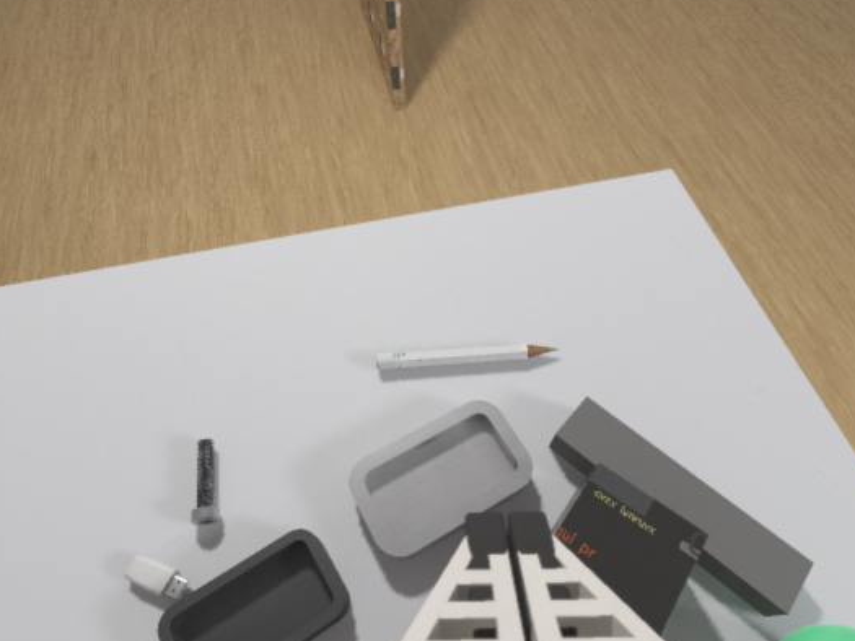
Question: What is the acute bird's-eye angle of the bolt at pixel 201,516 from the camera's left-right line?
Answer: About 80 deg

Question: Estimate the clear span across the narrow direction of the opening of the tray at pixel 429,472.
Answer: About 4 cm

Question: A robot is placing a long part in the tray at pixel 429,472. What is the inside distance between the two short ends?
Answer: About 7 cm

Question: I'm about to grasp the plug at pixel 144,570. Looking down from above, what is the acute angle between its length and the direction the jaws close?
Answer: About 22 deg

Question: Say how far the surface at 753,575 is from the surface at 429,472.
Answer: About 15 cm

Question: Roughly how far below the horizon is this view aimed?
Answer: About 57 deg

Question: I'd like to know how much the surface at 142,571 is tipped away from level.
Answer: About 2 deg

